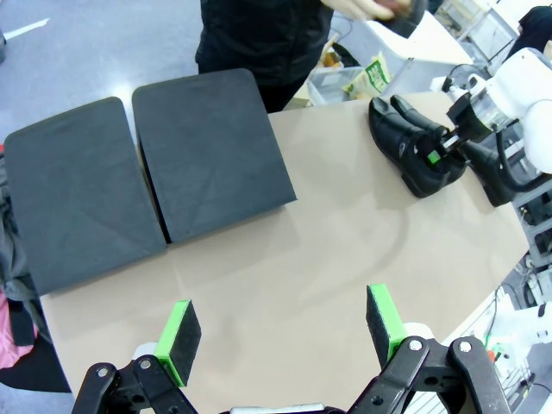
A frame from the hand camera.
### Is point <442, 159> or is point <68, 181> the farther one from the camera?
Point <442, 159> is further away.

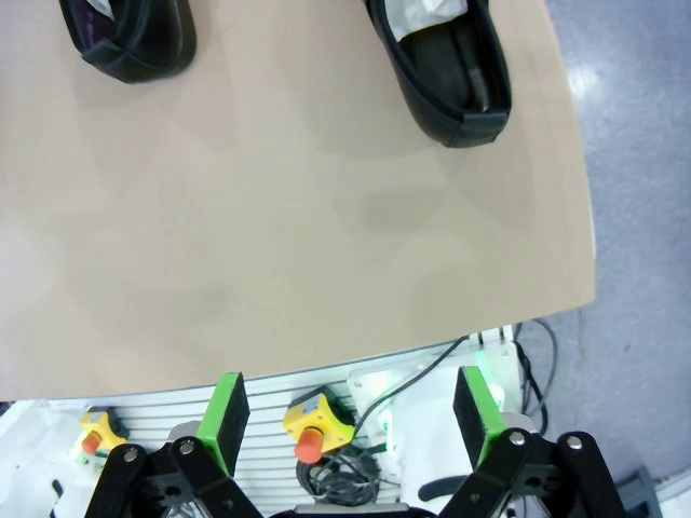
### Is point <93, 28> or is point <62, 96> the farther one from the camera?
Point <62, 96> is further away.

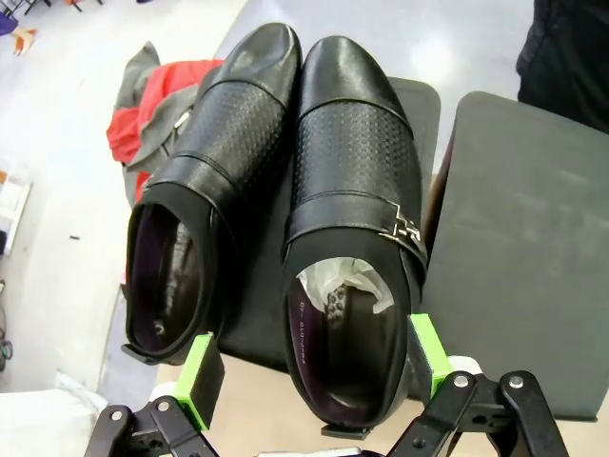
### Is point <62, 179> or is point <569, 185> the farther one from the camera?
Point <62, 179> is further away.

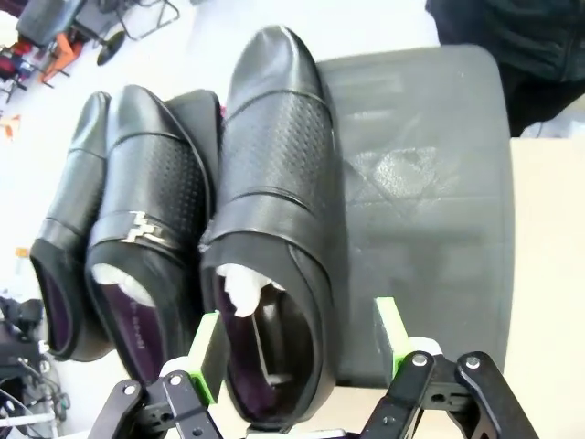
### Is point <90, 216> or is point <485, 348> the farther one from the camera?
Point <90, 216> is further away.

